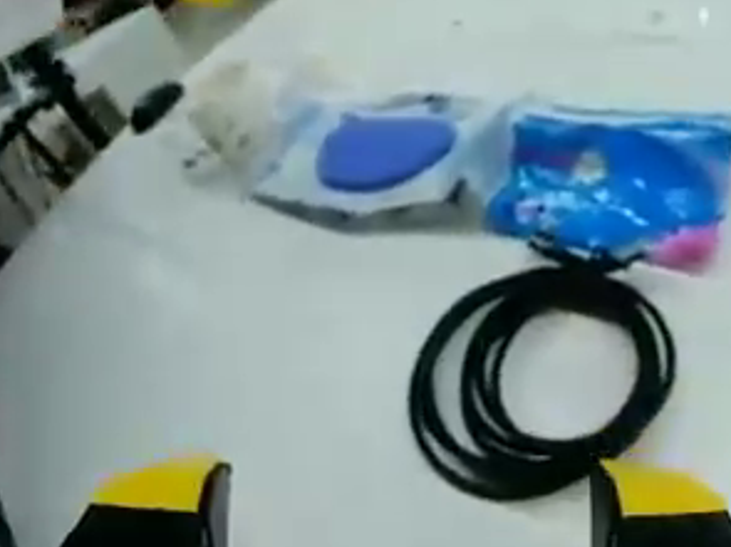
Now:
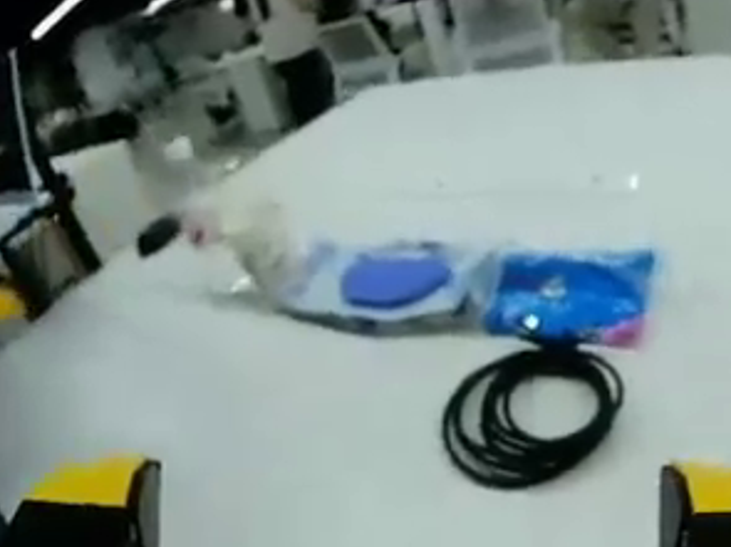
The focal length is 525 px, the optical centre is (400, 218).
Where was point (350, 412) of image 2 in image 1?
[307, 345]
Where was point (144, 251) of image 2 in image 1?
[139, 128]
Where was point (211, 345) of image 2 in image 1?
[181, 244]
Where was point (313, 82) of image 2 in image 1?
out of view
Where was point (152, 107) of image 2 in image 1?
out of view
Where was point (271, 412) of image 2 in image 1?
[223, 339]
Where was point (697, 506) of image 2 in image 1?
on the gripper
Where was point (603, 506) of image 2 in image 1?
out of view
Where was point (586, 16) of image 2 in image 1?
out of view
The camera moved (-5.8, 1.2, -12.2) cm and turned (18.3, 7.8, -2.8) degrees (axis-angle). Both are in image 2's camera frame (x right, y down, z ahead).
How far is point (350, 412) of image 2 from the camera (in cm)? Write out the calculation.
Match in image 1: (307, 345)
Lens distortion: too large to triangulate
Depth by eye ≈ 36.3 cm
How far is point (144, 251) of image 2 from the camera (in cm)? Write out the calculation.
Match in image 1: (139, 128)
Lens distortion: too large to triangulate
Depth by eye ≈ 75.4 cm
